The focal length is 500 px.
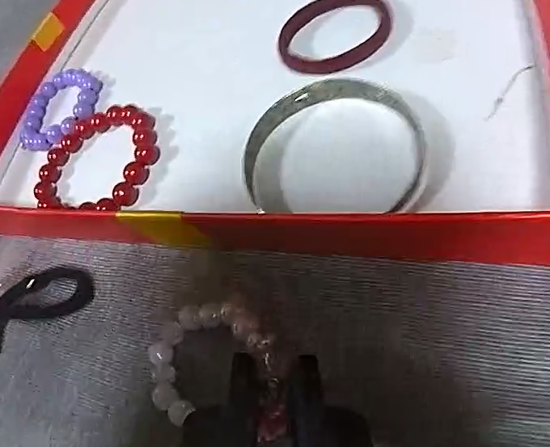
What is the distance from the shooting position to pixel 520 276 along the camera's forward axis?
132 millimetres

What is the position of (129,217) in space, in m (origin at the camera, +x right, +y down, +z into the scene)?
(-0.047, -0.002, 0.155)

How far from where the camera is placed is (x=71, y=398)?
0.15m

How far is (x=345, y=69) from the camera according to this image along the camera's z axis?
0.620ft

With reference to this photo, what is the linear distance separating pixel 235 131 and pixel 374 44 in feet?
0.21

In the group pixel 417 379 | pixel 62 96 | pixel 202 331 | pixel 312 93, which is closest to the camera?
pixel 417 379

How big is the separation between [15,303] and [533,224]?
0.18 metres

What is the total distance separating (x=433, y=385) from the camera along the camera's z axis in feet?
0.41

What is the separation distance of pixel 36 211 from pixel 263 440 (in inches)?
4.60

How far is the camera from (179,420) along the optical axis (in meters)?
0.14

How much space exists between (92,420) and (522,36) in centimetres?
21.5

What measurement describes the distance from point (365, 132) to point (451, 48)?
2.14 inches

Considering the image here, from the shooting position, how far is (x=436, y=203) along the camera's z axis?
0.15 metres

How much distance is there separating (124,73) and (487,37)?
0.572ft

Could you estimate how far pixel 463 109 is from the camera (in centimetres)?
16.3

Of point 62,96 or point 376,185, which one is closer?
point 376,185

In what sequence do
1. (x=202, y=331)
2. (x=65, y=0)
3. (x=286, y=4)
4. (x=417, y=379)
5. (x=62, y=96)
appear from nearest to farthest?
(x=417, y=379)
(x=202, y=331)
(x=286, y=4)
(x=62, y=96)
(x=65, y=0)

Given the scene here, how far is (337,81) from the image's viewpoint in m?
0.18

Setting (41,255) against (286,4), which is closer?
(41,255)

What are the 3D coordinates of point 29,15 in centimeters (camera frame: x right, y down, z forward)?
(-20.6, -17.7, 35.6)

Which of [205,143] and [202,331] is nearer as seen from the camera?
[202,331]

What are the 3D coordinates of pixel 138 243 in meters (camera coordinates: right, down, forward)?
(-0.050, 0.007, 0.180)

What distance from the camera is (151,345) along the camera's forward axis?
6.15 inches
